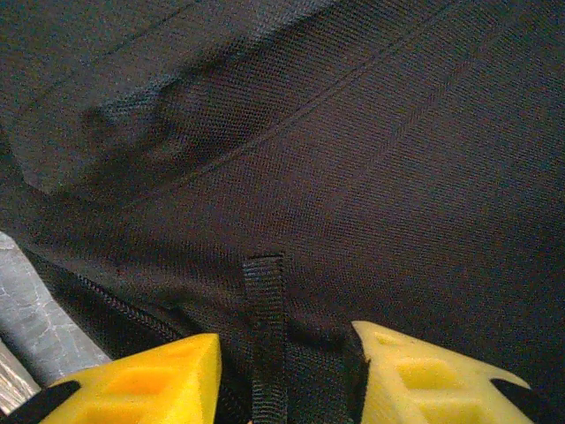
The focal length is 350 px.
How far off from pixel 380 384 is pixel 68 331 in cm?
20.1

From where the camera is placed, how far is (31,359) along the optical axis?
20.0 centimetres

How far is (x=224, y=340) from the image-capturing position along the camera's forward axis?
10.9 centimetres

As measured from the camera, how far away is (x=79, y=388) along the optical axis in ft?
0.208

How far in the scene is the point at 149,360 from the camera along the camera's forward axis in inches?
2.87

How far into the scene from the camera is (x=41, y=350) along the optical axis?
0.200m

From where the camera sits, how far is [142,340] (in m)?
0.107

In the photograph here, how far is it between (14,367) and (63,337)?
0.083ft

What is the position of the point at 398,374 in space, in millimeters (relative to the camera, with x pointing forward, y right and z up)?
(67, 23, -31)

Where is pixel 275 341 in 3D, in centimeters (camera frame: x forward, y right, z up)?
(10.2, -0.1, -3.8)

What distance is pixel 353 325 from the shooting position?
89mm

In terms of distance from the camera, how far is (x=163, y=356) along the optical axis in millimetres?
75

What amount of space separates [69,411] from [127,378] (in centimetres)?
1.4

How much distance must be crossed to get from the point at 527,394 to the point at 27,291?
0.754ft

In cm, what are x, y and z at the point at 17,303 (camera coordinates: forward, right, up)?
(19.5, -14.8, -5.1)

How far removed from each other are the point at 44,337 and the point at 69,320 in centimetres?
1.8

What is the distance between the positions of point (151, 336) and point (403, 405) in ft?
0.257

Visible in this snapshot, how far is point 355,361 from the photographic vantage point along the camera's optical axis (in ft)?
0.262
